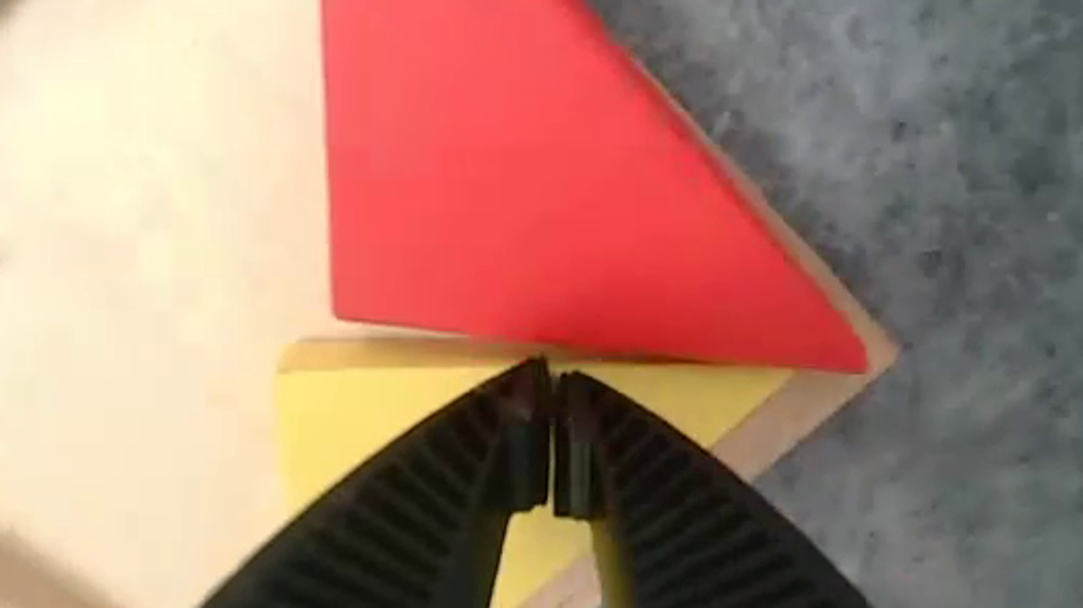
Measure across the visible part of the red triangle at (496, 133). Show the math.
Actual size ≈ 4.4 cm
Endpoints: (331, 274), (608, 39)
Apparent size = √((608 − 331)² + (274 − 39)²) = 363 px
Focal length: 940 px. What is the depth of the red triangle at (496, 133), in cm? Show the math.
Depth = focal length × actual size ÷ apparent size = 940 × 4.4 ÷ 363 = 11.4 cm
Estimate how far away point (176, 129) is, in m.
0.116
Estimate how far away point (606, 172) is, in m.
0.112
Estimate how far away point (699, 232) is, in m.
0.115
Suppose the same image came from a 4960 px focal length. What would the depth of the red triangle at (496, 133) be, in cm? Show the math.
Depth = focal length × actual size ÷ apparent size = 4960 × 4.4 ÷ 363 = 60.1 cm
